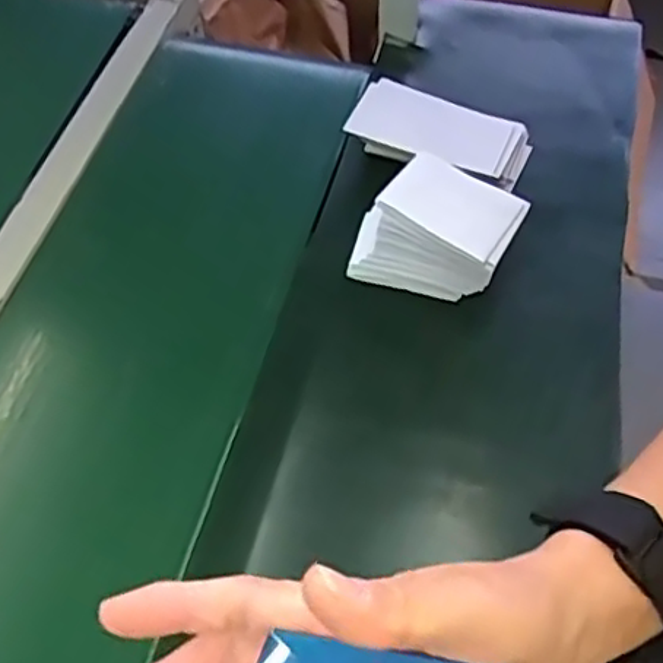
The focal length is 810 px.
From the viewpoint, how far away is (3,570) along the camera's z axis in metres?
0.641

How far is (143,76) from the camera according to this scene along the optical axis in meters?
0.877

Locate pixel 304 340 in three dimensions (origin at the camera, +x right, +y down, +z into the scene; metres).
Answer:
(-0.021, 0.008, 0.705)

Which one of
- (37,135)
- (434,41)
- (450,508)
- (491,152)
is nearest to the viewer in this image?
(450,508)

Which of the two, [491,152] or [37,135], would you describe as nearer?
[491,152]

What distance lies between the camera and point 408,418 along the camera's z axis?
69.6cm

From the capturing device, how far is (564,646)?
0.254 meters

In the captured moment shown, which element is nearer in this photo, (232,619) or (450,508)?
(232,619)

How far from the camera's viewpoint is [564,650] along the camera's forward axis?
0.830 feet

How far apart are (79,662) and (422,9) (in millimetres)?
746

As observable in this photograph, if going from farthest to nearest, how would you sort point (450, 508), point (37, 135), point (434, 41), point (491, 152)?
point (37, 135) > point (434, 41) > point (491, 152) > point (450, 508)

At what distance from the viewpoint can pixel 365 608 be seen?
0.698 ft

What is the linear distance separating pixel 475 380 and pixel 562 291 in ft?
0.406

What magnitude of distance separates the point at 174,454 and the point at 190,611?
45.1 cm

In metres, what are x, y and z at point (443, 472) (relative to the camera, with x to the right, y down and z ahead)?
(0.093, 0.115, 0.659)

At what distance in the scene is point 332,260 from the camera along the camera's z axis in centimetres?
74.6

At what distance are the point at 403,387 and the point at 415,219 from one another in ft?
0.502

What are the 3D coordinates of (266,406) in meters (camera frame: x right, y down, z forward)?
(-0.052, 0.062, 0.687)

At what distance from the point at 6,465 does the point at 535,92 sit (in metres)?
0.631

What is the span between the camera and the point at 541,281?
2.426ft

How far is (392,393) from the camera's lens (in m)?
0.703

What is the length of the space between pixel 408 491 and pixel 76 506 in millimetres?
265

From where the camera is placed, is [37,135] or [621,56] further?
[37,135]
